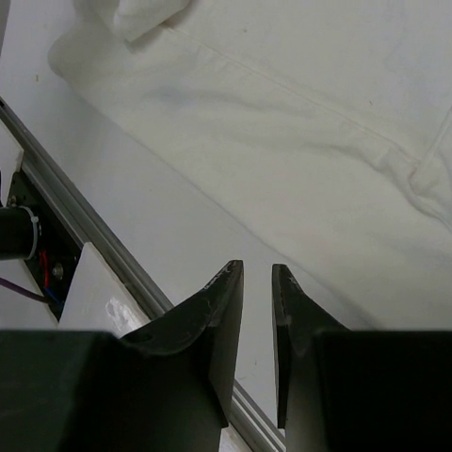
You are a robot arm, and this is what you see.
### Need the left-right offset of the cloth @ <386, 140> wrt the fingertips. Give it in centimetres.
right by 6.9

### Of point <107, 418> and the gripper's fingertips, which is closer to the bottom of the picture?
point <107, 418>

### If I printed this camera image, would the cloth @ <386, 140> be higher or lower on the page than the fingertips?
higher

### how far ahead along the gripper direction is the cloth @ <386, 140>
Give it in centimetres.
8.6

